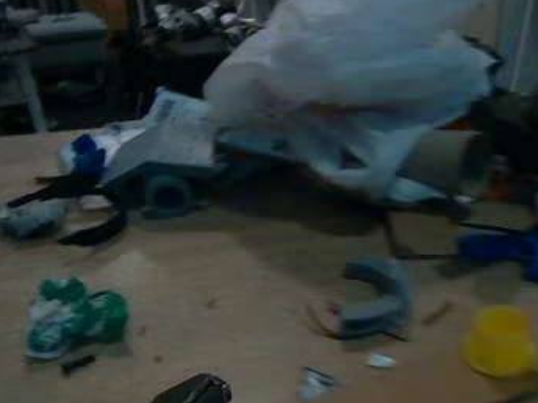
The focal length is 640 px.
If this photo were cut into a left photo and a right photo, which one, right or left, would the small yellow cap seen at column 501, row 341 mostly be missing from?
left
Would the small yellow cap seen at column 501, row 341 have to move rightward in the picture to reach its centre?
no
